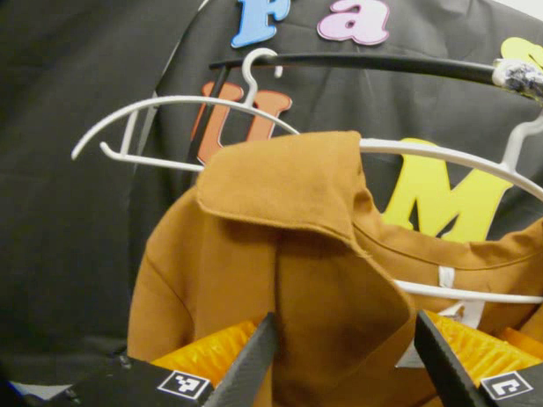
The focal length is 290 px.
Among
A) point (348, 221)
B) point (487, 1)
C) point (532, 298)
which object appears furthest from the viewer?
point (487, 1)

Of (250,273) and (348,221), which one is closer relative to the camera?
(348,221)

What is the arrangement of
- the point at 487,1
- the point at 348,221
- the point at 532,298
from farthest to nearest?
the point at 487,1 → the point at 532,298 → the point at 348,221

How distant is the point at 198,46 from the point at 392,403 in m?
1.094

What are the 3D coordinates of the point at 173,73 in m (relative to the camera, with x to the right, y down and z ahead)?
(-0.372, -0.490, 0.846)

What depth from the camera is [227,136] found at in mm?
803

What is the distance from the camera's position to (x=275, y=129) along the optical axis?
2.444ft

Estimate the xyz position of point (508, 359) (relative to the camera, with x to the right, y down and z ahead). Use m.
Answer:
(0.079, 0.069, 0.060)

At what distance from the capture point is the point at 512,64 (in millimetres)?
104

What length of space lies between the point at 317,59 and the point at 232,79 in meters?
0.644

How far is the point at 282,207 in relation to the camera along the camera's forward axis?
106 mm

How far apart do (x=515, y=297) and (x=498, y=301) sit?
15 millimetres

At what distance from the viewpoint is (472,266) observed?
159 mm

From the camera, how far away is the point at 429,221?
0.617 metres

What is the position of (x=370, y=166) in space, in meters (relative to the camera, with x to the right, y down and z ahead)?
(0.245, -0.105, 0.660)

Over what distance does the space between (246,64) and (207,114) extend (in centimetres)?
12.8

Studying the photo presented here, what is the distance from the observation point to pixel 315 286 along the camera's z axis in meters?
0.134

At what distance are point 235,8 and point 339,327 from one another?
1.102m

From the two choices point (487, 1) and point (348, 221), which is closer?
point (348, 221)

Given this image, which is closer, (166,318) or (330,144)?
(330,144)

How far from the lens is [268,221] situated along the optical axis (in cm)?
10.4

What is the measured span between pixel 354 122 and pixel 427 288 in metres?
0.616

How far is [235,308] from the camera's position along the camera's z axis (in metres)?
0.144
